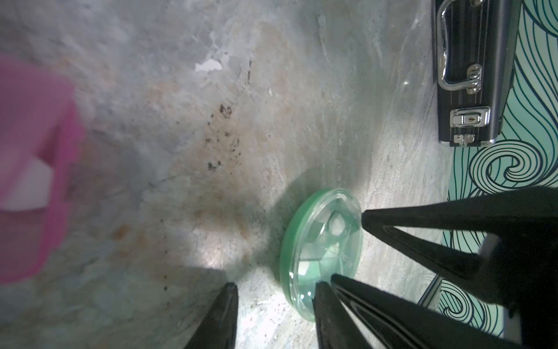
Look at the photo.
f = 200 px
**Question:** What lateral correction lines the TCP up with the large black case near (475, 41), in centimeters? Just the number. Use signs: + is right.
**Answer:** 23.7

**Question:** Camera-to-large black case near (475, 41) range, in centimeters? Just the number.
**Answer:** 23.1

